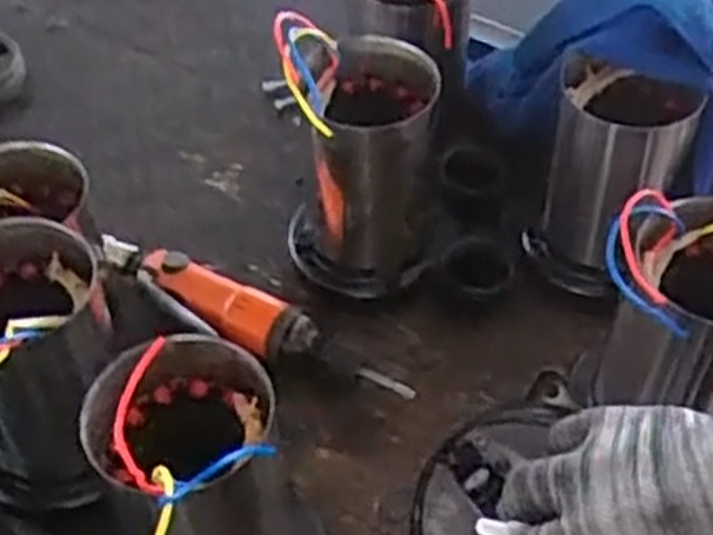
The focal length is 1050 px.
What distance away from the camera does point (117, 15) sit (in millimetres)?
1021

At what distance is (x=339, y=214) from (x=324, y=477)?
0.193 meters

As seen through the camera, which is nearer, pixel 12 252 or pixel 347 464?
pixel 12 252

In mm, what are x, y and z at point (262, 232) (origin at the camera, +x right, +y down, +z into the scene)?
(-74, -27, 833)

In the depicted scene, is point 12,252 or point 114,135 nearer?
point 12,252

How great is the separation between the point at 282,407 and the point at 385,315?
0.104 meters

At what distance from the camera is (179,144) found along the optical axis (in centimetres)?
88.9

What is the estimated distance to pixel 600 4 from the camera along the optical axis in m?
0.699

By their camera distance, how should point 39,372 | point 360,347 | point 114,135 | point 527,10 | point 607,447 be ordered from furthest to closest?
1. point 527,10
2. point 114,135
3. point 360,347
4. point 39,372
5. point 607,447

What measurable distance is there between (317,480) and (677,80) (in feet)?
1.144

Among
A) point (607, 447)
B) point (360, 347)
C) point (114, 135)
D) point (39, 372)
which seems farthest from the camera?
point (114, 135)

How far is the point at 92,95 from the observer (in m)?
0.916

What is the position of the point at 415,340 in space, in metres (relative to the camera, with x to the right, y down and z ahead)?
(0.042, 0.052, 0.753)

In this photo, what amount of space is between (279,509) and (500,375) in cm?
20.4

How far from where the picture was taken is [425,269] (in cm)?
75.1

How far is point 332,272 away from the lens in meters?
0.762

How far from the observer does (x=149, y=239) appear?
32.91 inches

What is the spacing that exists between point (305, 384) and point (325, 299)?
74 mm

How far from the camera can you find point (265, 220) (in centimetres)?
84.4

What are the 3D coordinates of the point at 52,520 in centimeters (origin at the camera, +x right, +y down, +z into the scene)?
(-18.7, 15.6, 65.1)

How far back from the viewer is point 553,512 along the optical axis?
35.8 cm

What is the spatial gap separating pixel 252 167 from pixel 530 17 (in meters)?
0.365
